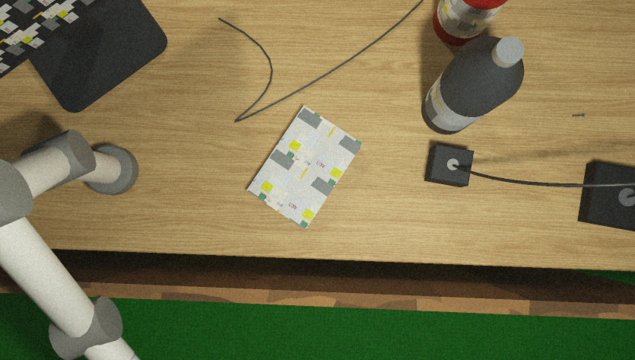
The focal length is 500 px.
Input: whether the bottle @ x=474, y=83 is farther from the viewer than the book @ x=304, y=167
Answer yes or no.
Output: No.
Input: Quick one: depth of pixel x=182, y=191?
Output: Approx. 86.0 centimeters.
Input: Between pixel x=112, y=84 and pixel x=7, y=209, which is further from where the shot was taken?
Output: Pixel x=112, y=84.
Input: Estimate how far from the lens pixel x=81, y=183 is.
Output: Approx. 86.8 centimeters.
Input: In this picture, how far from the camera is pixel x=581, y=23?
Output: Approx. 85.3 centimeters.
